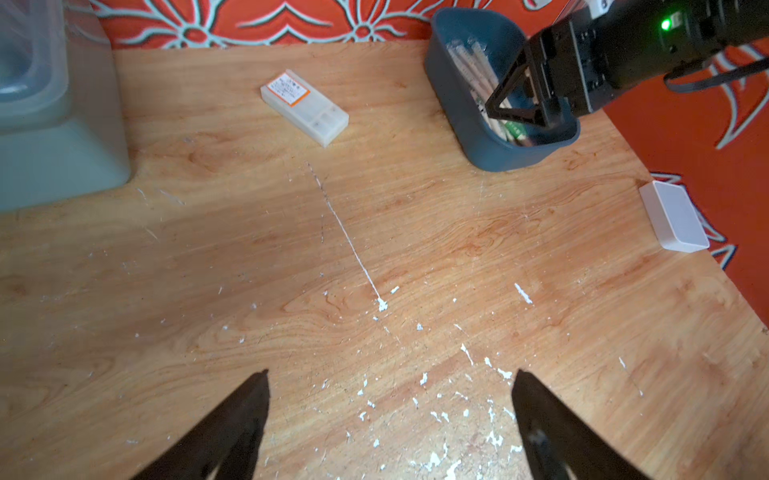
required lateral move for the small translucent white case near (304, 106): left
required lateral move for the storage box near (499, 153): right
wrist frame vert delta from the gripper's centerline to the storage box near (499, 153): 2 centimetres up
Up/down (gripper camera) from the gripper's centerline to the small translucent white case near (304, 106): up
